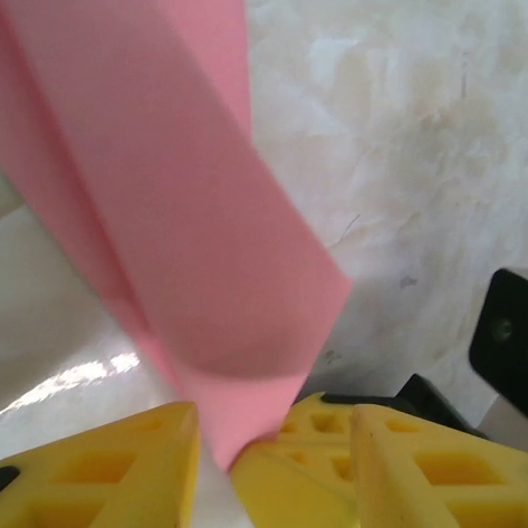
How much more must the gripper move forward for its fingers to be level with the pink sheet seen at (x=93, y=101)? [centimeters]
3

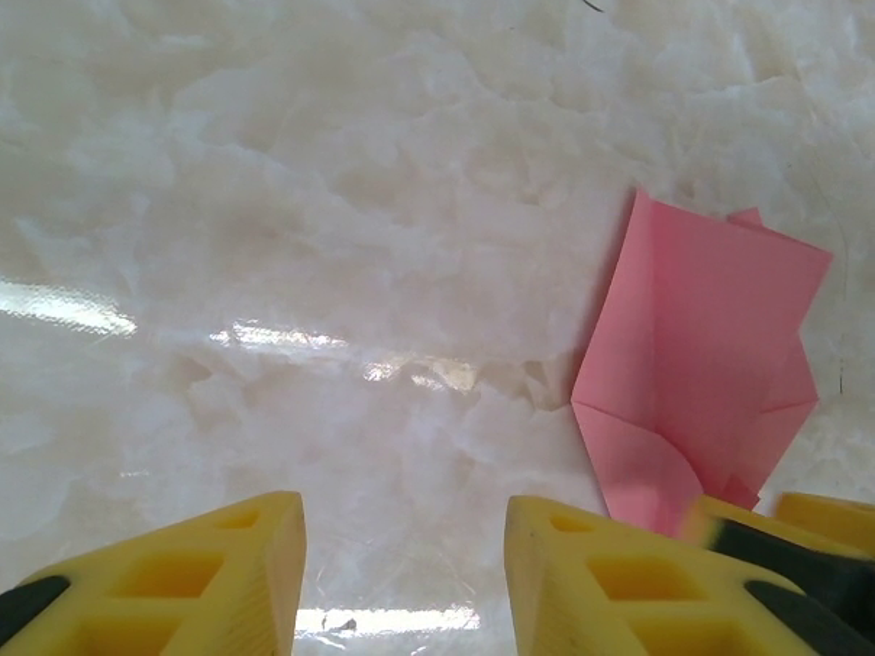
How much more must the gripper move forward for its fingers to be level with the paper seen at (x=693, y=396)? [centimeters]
14

